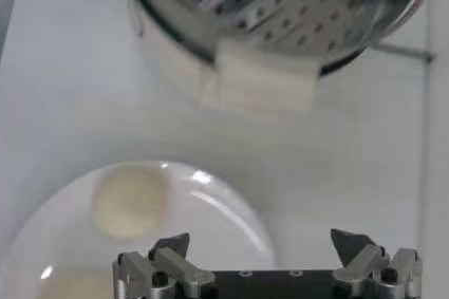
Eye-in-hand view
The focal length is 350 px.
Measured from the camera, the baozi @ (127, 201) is 40.9 centimeters away.
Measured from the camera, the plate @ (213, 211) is 43.3 centimeters away.
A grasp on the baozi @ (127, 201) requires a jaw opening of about 8.5 centimeters.
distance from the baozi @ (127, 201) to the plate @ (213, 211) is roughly 10.4 centimeters
